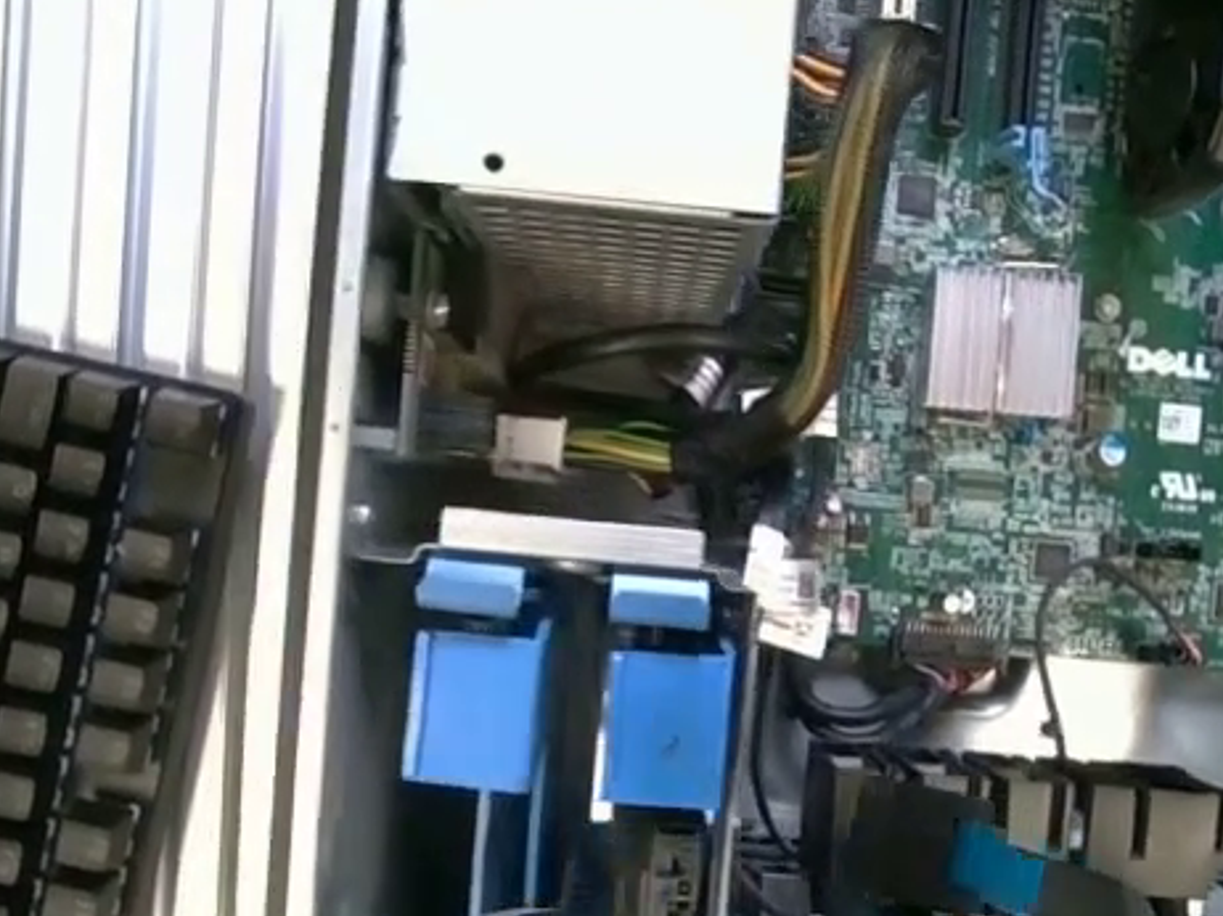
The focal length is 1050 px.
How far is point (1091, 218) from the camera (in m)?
0.317
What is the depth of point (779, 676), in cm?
32.1
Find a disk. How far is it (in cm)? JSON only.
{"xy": [671, 721], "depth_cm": 17.8}
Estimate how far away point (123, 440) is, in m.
0.302
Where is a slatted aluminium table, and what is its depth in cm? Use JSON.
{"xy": [128, 125], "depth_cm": 33.0}
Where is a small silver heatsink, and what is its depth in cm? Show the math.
Pixel: (1001, 337)
Endpoints: (930, 336), (1078, 344)
Size in the image = √((1078 - 930)² + (344 - 336)²) = 148 px
Real size ≈ 4.4 cm
Distance from the camera = focal length · real size / size in the image = 1050 · 4.4 / 148 = 31.2 cm
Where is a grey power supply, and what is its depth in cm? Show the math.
Pixel: (591, 46)
Endpoints: (395, 99), (781, 121)
Size in the image = √((781 - 395)² + (121 - 99)²) = 387 px
Real size ≈ 6.2 cm
Distance from the camera = focal length · real size / size in the image = 1050 · 6.2 / 387 = 16.8 cm
